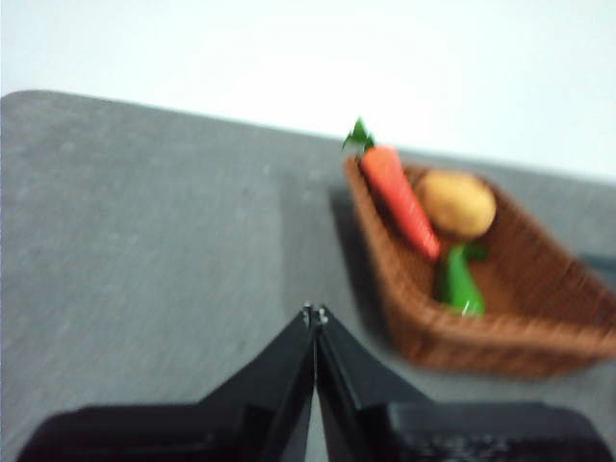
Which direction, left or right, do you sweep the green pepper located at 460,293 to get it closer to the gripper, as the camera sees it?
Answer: Left
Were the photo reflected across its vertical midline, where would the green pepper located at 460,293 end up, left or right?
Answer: Left
